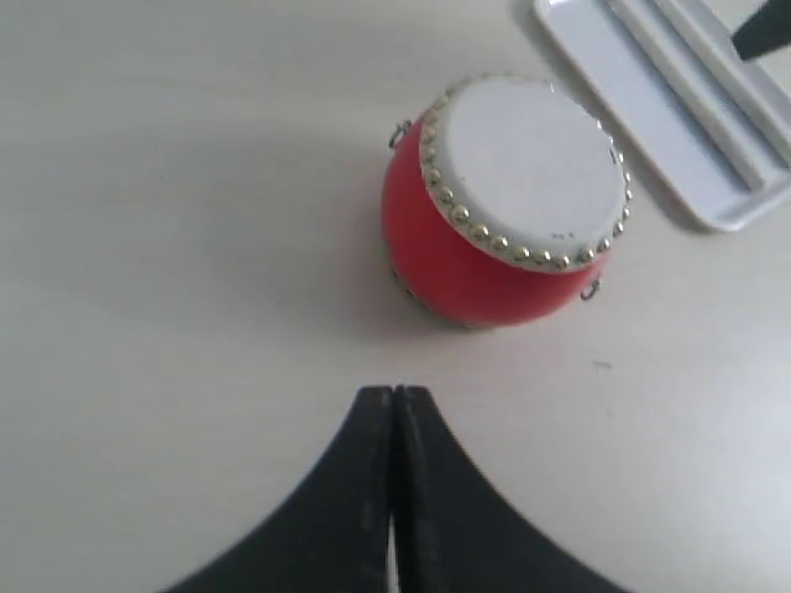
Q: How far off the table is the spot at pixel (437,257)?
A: It's 2.7 inches up.
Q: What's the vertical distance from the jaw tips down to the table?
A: The drop is 8.9 inches.
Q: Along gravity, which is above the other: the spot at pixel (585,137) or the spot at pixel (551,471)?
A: The spot at pixel (585,137) is higher.
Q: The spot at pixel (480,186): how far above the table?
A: It's 4.2 inches up.
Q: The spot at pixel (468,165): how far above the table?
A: Its height is 4.2 inches.
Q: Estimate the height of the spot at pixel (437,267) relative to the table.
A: Its height is 2.4 inches.
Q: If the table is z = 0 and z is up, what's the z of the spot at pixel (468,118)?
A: It's 4.2 inches up.
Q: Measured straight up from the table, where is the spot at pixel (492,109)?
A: It's 4.2 inches up.
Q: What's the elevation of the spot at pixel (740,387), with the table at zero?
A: It's 0.0 inches up.
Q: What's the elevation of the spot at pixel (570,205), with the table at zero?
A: Its height is 4.2 inches.
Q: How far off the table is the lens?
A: The camera is at 13.5 inches.
